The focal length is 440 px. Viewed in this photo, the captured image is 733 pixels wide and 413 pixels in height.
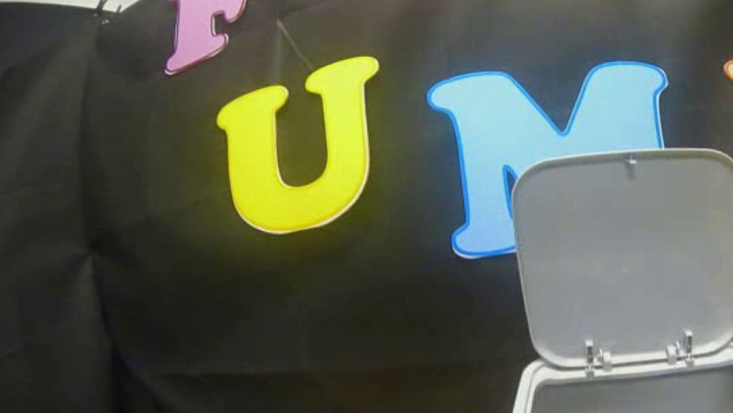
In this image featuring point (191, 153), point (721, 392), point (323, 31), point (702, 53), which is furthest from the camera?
point (191, 153)

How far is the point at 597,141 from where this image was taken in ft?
1.701

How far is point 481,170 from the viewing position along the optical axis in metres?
0.572

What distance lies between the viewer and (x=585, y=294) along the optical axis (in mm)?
300

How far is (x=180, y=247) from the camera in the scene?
0.767 metres

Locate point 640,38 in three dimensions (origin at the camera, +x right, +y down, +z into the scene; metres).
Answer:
(0.359, -0.319, 0.511)

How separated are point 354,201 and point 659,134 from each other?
445 millimetres

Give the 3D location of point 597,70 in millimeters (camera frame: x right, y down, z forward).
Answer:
(297, -240, 529)

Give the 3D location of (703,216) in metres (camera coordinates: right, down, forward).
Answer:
(0.253, -0.006, 0.258)

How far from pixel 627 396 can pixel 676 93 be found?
1.597ft

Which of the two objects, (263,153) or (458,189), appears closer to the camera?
(458,189)

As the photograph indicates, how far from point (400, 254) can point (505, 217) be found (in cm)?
15.9

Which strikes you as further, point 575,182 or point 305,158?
point 305,158

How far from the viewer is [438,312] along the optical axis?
58.7 cm

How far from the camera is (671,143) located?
48.5 centimetres

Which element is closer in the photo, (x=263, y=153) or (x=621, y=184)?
(x=621, y=184)

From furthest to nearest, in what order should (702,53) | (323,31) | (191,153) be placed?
(191,153) > (323,31) > (702,53)

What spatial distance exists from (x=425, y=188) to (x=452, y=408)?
37.4cm

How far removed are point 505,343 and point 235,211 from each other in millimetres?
499

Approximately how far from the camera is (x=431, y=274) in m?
0.593

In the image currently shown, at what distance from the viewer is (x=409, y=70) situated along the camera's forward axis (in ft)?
2.054

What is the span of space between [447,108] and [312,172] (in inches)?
8.57

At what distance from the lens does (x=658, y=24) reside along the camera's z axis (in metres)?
0.502
